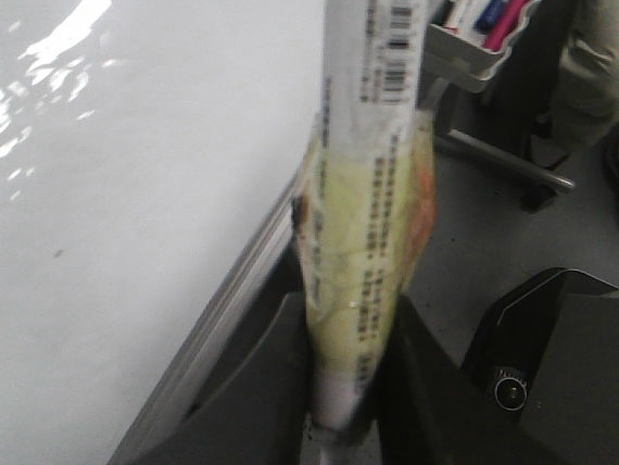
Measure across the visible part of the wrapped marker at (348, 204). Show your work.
Real span: about 2.6 cm
Opposite edges: (292, 204), (433, 204)
Span in the image = 433 - 292 = 141 px
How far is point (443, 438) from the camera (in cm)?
6.6
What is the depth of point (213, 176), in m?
0.239
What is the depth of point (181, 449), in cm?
6.2
